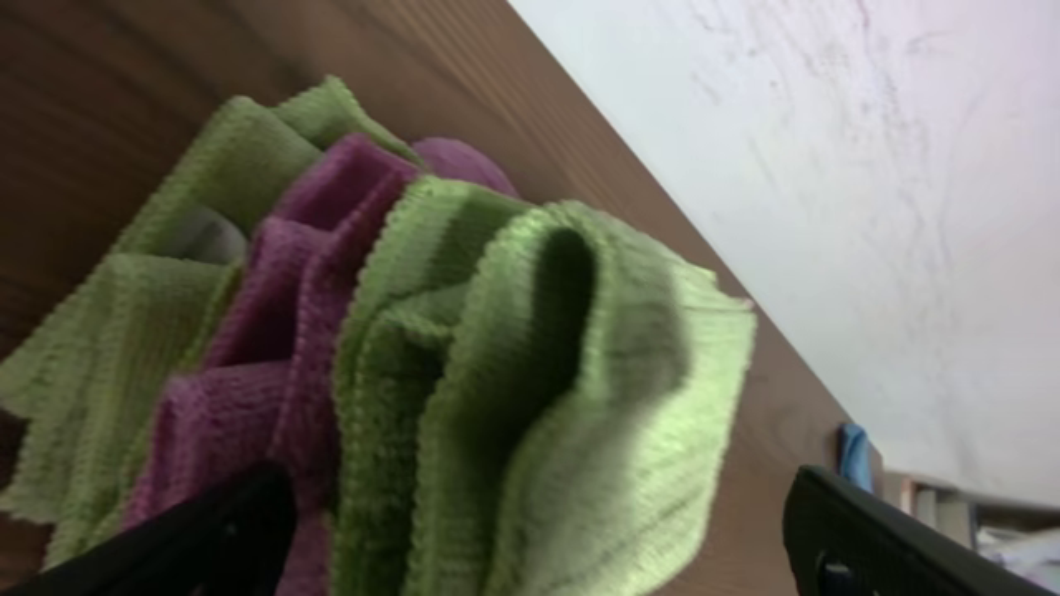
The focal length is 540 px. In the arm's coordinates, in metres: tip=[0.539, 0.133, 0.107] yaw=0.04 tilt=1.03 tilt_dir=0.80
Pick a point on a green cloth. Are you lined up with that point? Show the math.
Green cloth: at (126, 330)
Where the gripper would land if it went straight down: (249, 445)
Offset right in the image ≈ -0.046 m
Offset up in the image ≈ 0.029 m
Image right, in the arm's axes = (cos(yaw), sin(yaw)) = (cos(0.04), sin(0.04)) = (0.999, 0.040)
Image up, in the arm's axes = (-sin(yaw), cos(yaw)) = (-0.040, 0.999)
Move = offset right · image right + offset up · image up = -0.046 · (0.999, 0.040) + 0.029 · (-0.040, 0.999) = (-0.047, 0.027) m
Goal = tip + move = (0.539, 0.133) + (-0.047, 0.027) = (0.492, 0.160) m
Length of the move = √((-0.047)² + 0.027²) = 0.054 m
Lined up (within 0.02 m)? 0.054 ≥ 0.02, so no
